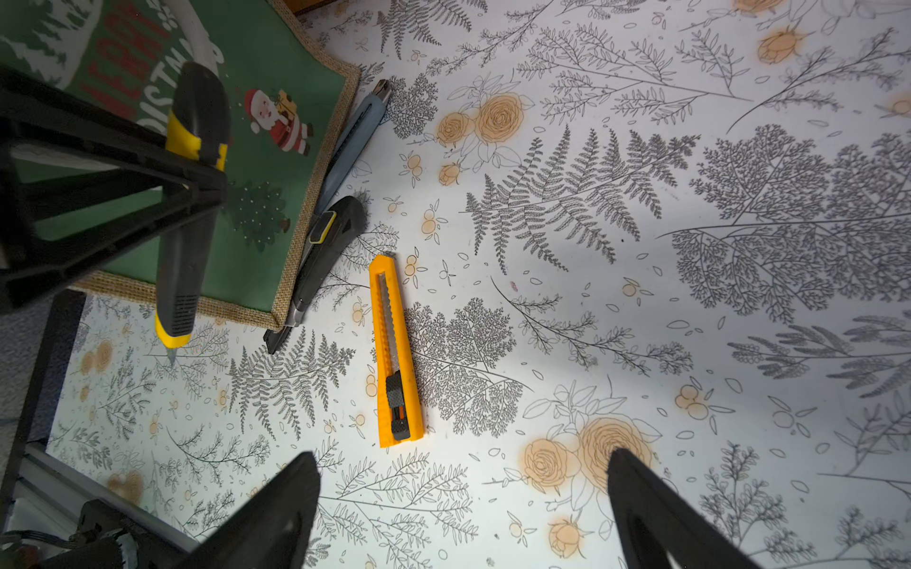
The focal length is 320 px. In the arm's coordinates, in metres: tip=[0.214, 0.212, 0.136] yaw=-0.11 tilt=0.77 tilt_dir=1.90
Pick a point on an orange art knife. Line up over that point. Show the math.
Orange art knife: at (394, 354)
Where the gripper would land: (536, 411)
Offset right in the image ~ -0.107 m
Offset up in the image ~ 0.034 m
Image right, in the arm's axes = (cos(yaw), sin(yaw)) = (cos(-0.11), sin(-0.11)) = (0.994, -0.110)
Image up, in the arm's axes = (-sin(yaw), cos(yaw)) = (0.110, 0.994)
Move = offset right * image right + offset up * image up = -0.107 * (0.994, -0.110) + 0.034 * (0.110, 0.994) = (-0.103, 0.046) m
New position = tip + move = (0.214, 0.212) + (-0.103, 0.046) = (0.111, 0.258) m
Length of the move = sqrt((-0.103)**2 + 0.046**2) = 0.113 m
Already lined up (within 0.02 m)? 0.113 >= 0.02, so no
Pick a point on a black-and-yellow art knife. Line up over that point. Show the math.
Black-and-yellow art knife: at (183, 270)
Where the gripper would land: (536, 411)
Offset right in the image ~ -0.144 m
Offset up in the image ~ 0.069 m
Image right, in the arm's axes = (cos(yaw), sin(yaw)) = (cos(-0.11), sin(-0.11)) = (0.994, -0.110)
Image up, in the arm's axes = (-sin(yaw), cos(yaw)) = (0.110, 0.994)
Move = offset right * image right + offset up * image up = -0.144 * (0.994, -0.110) + 0.069 * (0.110, 0.994) = (-0.136, 0.084) m
New position = tip + move = (0.214, 0.212) + (-0.136, 0.084) = (0.078, 0.296) m
Length of the move = sqrt((-0.136)**2 + 0.084**2) = 0.160 m
Already lined up (within 0.02 m)? 0.160 >= 0.02, so no
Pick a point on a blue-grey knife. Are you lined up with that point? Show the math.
Blue-grey knife: at (354, 132)
Where the gripper would land: (536, 411)
Offset right in the image ~ -0.155 m
Offset up in the image ~ 0.225 m
Image right, in the arm's axes = (cos(yaw), sin(yaw)) = (cos(-0.11), sin(-0.11)) = (0.994, -0.110)
Image up, in the arm's axes = (-sin(yaw), cos(yaw)) = (0.110, 0.994)
Move = offset right * image right + offset up * image up = -0.155 * (0.994, -0.110) + 0.225 * (0.110, 0.994) = (-0.129, 0.241) m
New position = tip + move = (0.214, 0.212) + (-0.129, 0.241) = (0.085, 0.453) m
Length of the move = sqrt((-0.129)**2 + 0.241**2) = 0.273 m
Lined up (within 0.02 m)? 0.273 >= 0.02, so no
